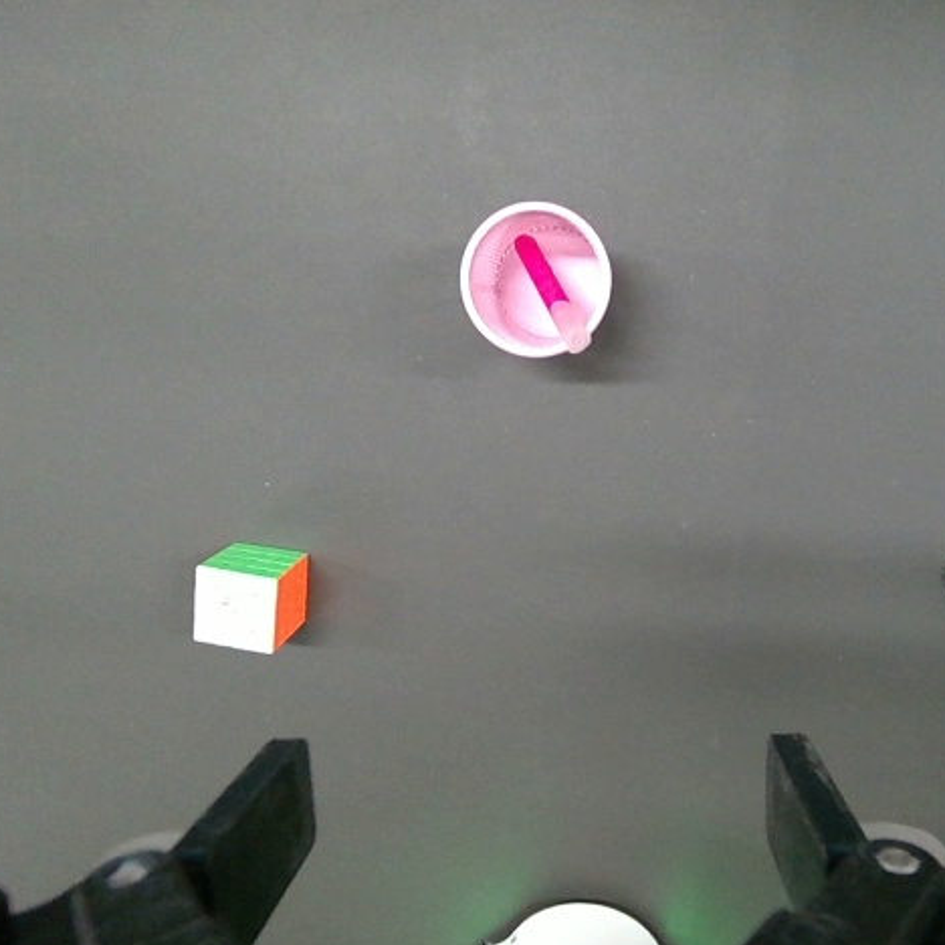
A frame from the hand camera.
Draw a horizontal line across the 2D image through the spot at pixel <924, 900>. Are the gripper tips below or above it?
In the 2D image, the gripper tips are above the spot at pixel <924, 900>.
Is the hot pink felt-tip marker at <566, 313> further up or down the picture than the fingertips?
In the picture, the hot pink felt-tip marker at <566, 313> appears further up.
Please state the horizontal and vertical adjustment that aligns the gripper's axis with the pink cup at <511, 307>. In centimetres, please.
Jog 4.8 cm to the left and 15.9 cm up.
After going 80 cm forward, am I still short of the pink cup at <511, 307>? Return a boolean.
false
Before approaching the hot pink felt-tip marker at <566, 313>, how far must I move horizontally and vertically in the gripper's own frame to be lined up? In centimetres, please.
The in-plane displacement from the gripper axis to the hot pink felt-tip marker at <566, 313> amounts to 0.6 cm to the left and 14.2 cm up.
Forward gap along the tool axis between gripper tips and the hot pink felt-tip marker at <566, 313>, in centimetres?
Around 31.9 cm to go.
